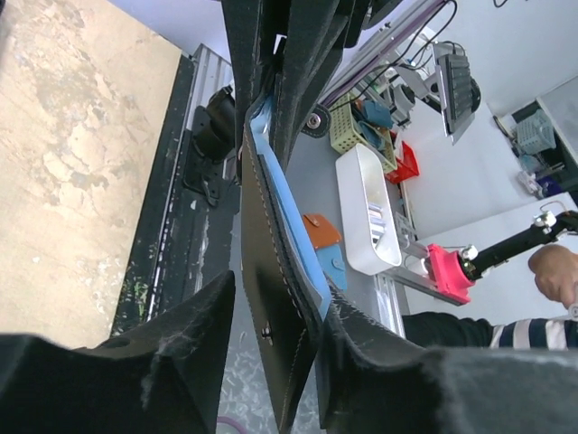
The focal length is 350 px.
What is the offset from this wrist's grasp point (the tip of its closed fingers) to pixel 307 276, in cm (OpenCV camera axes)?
(1.2, -0.9, -4.7)

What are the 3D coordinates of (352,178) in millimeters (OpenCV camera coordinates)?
(145, -102, 867)

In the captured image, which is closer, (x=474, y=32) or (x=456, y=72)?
(x=456, y=72)

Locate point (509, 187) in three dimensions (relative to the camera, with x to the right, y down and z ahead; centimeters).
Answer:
(158.3, -23.7, 254.8)

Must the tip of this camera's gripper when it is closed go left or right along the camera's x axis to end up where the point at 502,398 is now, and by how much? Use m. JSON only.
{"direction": "right", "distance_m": 0.027}

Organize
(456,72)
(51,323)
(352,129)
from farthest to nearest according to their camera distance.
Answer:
(352,129), (456,72), (51,323)

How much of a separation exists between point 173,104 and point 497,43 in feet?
8.494

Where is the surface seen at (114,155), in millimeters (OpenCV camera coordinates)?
(-267, -97, 519)

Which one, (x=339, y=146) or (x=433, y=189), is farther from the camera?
(x=433, y=189)

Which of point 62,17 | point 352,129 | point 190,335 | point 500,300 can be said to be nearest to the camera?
point 190,335

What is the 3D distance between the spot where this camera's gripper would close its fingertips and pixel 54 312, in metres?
0.354

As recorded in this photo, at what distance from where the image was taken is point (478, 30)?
7.605ft

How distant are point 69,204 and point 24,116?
13.4 centimetres

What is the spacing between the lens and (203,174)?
2.004 ft

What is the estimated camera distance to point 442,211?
2922 millimetres

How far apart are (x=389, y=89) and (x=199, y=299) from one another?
4.940ft

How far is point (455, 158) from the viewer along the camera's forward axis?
9.799ft

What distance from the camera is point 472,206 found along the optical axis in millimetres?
2718

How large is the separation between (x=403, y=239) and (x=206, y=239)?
0.607m

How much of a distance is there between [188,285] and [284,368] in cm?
42.1

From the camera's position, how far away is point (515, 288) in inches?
84.39

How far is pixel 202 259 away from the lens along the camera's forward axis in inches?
21.12

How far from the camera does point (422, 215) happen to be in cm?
307.8

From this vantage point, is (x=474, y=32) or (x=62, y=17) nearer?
(x=62, y=17)

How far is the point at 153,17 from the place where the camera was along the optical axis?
2.357ft

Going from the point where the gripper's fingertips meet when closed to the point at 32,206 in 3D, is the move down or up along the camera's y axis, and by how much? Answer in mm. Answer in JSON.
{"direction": "up", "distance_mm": 41}

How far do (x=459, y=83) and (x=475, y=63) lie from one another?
2.224 m
